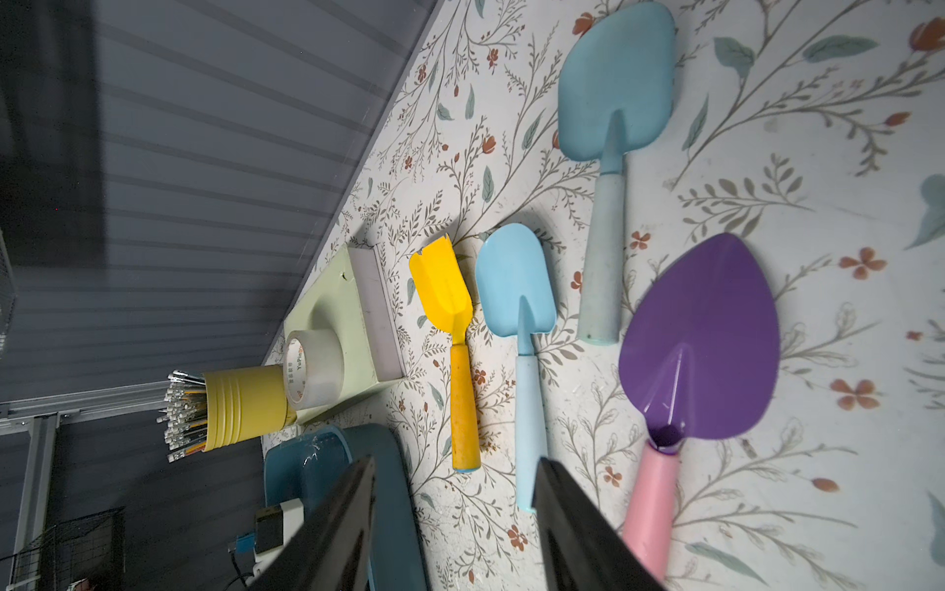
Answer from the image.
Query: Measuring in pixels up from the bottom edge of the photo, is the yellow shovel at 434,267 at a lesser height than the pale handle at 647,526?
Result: No.
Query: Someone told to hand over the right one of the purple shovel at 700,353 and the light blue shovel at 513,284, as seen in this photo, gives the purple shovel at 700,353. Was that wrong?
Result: No.
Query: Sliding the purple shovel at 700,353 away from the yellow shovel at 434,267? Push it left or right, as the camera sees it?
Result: Right.
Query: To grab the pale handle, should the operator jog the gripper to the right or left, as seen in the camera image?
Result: Right.
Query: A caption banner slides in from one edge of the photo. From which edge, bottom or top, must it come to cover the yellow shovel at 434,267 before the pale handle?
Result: Top.
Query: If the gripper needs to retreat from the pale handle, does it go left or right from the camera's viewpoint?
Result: Left.
